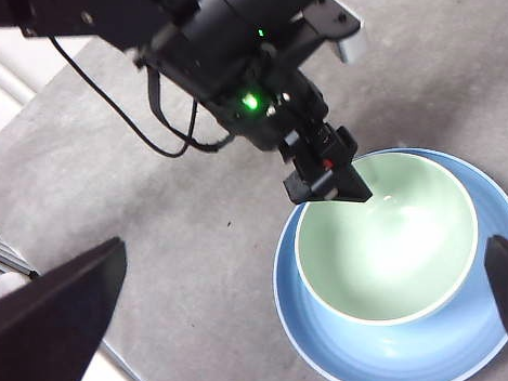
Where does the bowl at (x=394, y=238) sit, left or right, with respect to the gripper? Right.
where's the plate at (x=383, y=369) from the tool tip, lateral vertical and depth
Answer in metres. Right 0.055 m, then down 0.209 m, then forward 0.160 m.
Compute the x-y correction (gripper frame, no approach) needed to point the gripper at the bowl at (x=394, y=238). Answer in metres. Right 0.073 m, then down 0.154 m.
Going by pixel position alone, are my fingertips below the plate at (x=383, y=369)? No.
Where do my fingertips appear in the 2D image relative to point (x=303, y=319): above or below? Above.
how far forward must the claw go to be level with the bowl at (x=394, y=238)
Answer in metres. 0.240 m.
